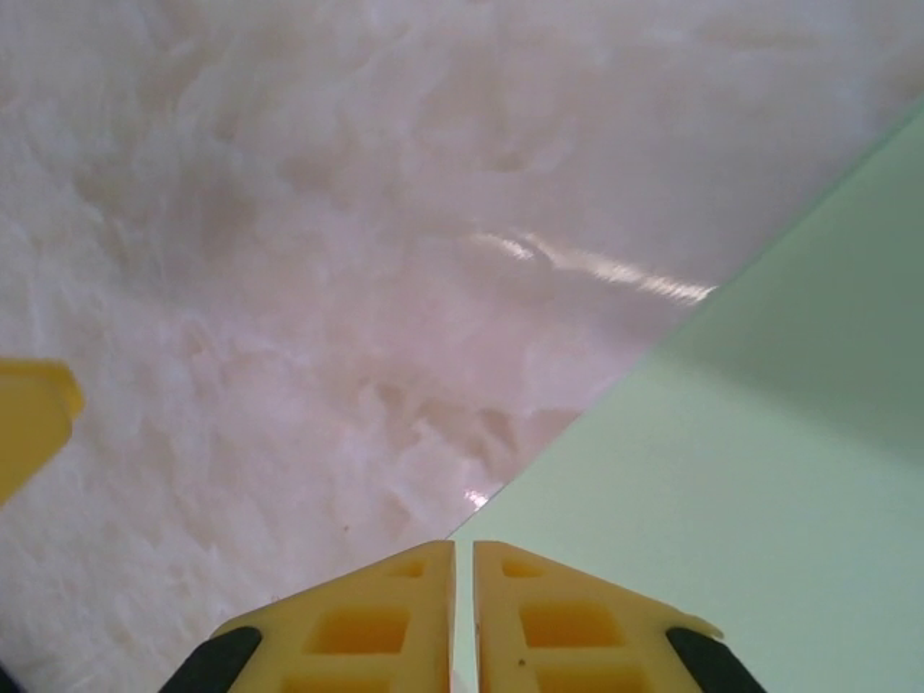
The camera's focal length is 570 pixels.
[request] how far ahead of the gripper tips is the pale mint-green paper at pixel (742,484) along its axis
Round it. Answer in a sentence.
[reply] In the gripper's forward direction, the gap from the tips to the pale mint-green paper at pixel (742,484) measures 3 cm.
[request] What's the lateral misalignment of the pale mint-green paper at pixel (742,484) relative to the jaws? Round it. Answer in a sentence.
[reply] Laterally, the pale mint-green paper at pixel (742,484) lies away from the gripper tips by 6 cm right.
